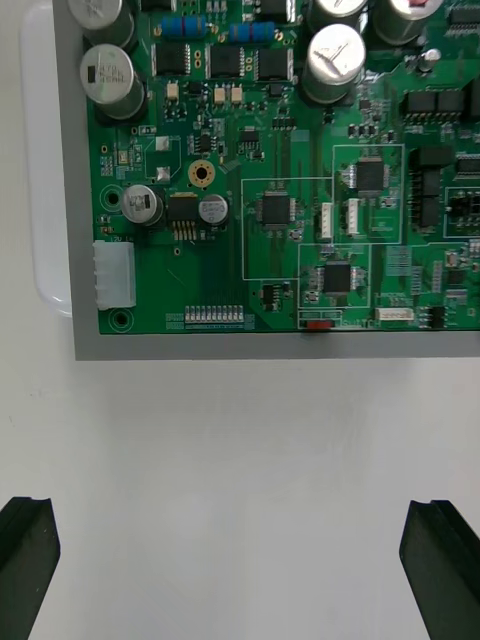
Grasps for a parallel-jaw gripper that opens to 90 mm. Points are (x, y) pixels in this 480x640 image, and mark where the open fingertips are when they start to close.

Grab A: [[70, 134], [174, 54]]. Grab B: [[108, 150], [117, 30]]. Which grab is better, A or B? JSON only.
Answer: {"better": "A", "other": "blocked"}

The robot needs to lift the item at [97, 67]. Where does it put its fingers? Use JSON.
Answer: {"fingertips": [[41, 110], [199, 72]]}

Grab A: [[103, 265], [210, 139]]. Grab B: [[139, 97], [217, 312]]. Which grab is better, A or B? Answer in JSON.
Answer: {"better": "A", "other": "blocked"}

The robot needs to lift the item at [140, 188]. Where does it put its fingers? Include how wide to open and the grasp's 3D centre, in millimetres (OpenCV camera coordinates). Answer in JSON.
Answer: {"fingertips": [[83, 149], [274, 265]], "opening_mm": 80, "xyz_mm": [-20, -40, 141]}

